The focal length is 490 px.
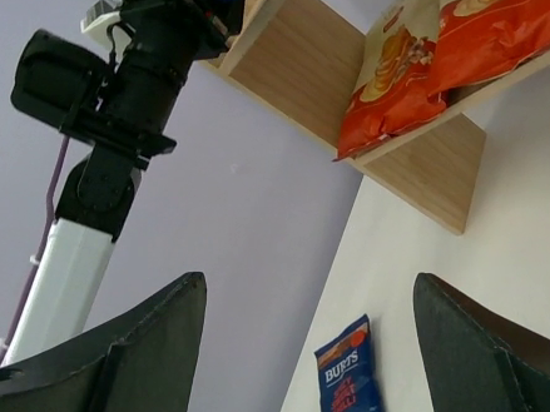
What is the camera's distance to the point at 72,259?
0.440 meters

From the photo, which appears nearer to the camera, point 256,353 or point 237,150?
point 256,353

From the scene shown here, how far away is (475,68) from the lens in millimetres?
439

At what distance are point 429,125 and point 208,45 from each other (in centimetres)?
25.2

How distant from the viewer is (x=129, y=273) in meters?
0.920

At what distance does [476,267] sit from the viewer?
662mm

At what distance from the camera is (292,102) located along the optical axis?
0.642m

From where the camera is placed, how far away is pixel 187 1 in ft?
1.412

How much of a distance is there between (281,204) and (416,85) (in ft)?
1.987

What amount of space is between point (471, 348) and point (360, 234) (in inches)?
36.86

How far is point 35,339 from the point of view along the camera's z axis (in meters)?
0.445

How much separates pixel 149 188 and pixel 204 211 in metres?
0.116

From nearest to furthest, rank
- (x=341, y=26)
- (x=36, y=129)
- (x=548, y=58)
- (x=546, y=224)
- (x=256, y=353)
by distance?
1. (x=548, y=58)
2. (x=546, y=224)
3. (x=341, y=26)
4. (x=36, y=129)
5. (x=256, y=353)

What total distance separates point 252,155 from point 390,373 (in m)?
0.565

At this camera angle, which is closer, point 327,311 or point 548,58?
point 548,58

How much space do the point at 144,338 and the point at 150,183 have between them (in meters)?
0.907

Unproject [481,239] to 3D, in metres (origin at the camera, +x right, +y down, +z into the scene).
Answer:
(0.296, 0.048, 0.679)

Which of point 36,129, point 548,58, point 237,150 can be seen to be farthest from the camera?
point 237,150

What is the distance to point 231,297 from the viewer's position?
99.0 cm

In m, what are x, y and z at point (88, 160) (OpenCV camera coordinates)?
(-0.156, -0.038, 0.425)

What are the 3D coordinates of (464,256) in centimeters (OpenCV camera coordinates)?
(27.6, 7.3, 69.4)

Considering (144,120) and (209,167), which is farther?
(209,167)

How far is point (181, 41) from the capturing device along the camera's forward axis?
44.9 centimetres
